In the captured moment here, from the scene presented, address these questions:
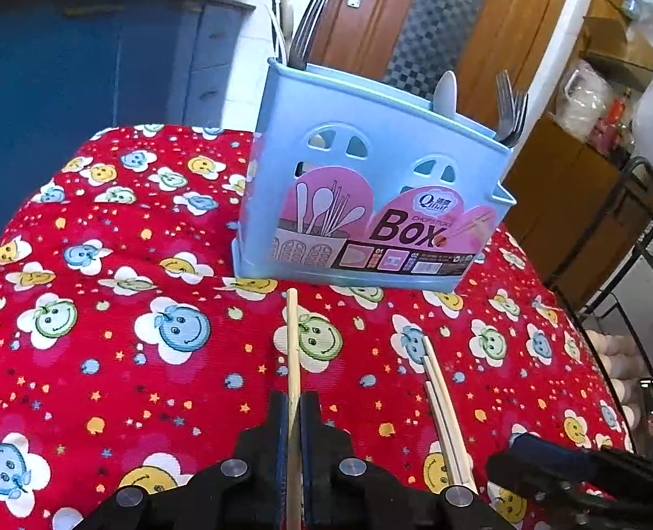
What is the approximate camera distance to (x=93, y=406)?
0.120 m

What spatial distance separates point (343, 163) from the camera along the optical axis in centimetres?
17.2

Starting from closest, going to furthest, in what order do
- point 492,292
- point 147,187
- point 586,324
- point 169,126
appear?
1. point 147,187
2. point 492,292
3. point 169,126
4. point 586,324

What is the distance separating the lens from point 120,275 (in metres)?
0.194

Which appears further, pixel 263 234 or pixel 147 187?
pixel 147 187

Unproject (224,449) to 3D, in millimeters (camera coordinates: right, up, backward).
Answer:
(-45, -82, -130)

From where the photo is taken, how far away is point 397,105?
6.05 inches

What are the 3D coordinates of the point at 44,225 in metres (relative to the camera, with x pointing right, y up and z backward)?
(-0.221, 0.042, -0.199)

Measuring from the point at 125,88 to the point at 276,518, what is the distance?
0.836 meters

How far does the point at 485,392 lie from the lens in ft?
0.674

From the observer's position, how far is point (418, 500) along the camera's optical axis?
66 millimetres

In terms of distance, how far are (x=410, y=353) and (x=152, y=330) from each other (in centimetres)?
15.7

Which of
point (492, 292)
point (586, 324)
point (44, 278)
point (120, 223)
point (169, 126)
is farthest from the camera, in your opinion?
point (586, 324)

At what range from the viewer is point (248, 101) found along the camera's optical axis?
1.304 meters

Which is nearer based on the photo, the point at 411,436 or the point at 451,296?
the point at 411,436

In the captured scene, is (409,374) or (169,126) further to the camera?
(169,126)

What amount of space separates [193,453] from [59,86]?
2.049ft

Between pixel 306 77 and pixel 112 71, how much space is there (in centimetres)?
66.1

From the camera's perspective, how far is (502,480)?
0.131m

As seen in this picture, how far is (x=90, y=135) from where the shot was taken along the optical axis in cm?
53.9

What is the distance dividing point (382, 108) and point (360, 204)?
5.7cm

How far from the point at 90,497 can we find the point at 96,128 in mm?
719

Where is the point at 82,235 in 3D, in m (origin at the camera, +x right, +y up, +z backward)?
(-0.182, 0.029, -0.209)
